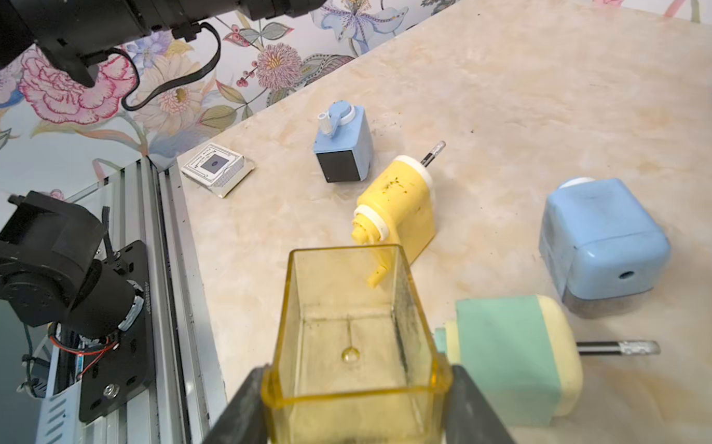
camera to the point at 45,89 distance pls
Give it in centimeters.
Estimated at 52.0 centimeters.
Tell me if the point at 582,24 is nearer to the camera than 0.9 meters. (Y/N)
Y
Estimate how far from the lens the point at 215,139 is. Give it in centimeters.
60.0 centimeters.
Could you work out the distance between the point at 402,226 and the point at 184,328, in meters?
I'd say 0.262 meters.
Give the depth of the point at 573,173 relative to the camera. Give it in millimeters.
Somewhere near 365 millimeters.
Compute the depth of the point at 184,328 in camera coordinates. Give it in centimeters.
Estimated at 38.6 centimeters.
